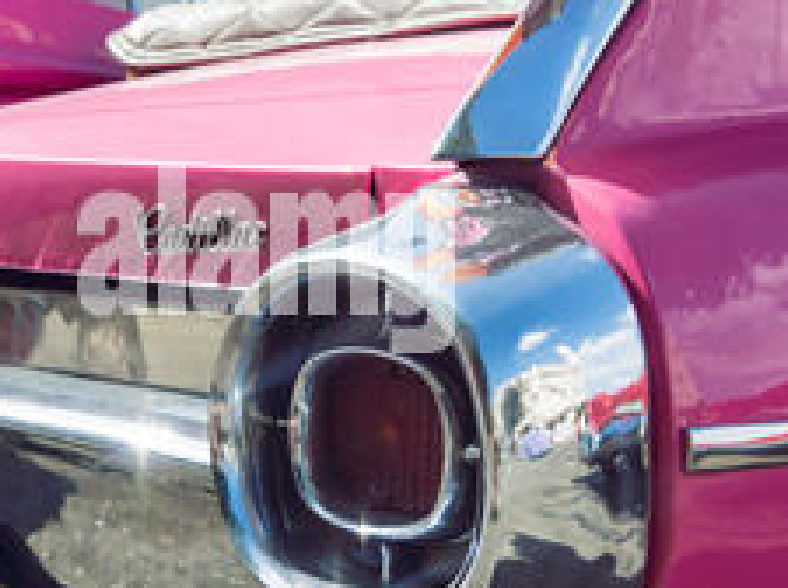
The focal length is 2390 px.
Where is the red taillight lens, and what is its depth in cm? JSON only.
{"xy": [372, 442], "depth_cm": 213.5}
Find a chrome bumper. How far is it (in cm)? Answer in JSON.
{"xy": [176, 446], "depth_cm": 231.4}
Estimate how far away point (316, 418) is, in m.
2.12
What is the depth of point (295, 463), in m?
2.12
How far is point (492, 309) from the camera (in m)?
1.96
